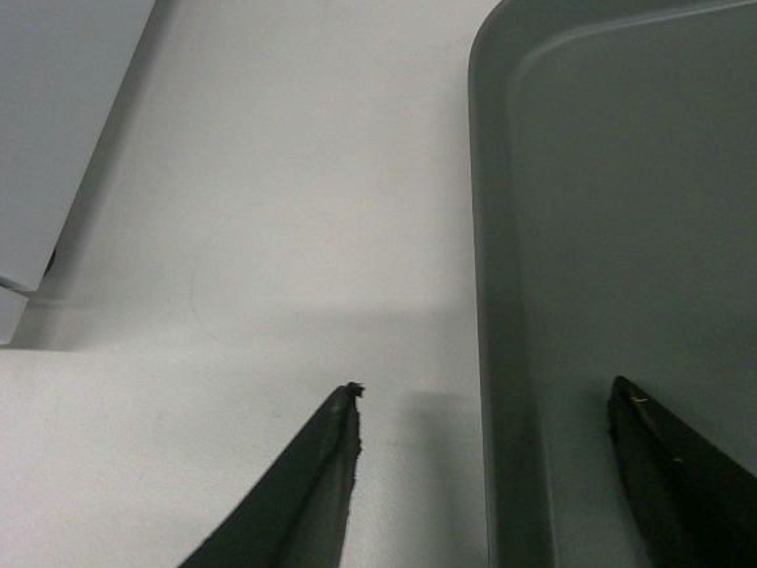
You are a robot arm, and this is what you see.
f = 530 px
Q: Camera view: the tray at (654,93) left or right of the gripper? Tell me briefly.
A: Looks like right.
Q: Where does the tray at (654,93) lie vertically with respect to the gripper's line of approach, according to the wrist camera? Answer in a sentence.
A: I'd say 4.1 cm up.
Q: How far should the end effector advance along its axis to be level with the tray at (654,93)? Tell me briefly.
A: 7.3 cm.
